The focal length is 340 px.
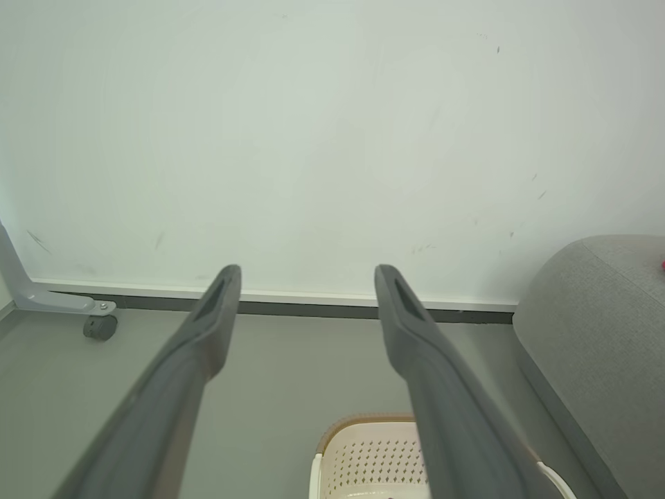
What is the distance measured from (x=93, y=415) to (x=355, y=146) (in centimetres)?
66.9

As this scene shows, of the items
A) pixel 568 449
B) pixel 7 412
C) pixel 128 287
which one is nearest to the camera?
pixel 7 412

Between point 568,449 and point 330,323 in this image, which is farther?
point 330,323

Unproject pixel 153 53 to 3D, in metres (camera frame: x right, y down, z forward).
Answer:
(-0.292, -0.321, 0.528)

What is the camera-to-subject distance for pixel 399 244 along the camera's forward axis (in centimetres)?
74.1

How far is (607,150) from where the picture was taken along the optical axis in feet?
2.235

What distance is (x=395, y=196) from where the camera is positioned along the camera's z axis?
68.7 cm

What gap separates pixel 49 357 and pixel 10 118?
45.9 centimetres

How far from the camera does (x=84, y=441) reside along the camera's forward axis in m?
0.487

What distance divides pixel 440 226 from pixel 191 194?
516 mm

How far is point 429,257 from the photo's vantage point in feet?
2.497

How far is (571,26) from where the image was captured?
57.2cm

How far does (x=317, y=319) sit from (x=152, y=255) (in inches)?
15.93

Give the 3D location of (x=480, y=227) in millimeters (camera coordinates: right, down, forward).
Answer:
(315, -46, 737)

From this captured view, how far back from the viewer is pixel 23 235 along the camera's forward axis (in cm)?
64.2

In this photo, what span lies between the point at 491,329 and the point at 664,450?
0.442 meters

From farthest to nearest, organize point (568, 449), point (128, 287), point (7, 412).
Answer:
point (128, 287)
point (568, 449)
point (7, 412)

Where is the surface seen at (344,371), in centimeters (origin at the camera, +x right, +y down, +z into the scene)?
(2.7, 25.5, 69.2)

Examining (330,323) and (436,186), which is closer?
(436,186)

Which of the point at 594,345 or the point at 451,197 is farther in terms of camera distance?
the point at 451,197

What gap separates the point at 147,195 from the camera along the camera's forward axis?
63.4cm

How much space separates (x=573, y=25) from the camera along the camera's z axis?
571 mm

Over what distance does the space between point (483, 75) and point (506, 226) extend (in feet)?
1.016
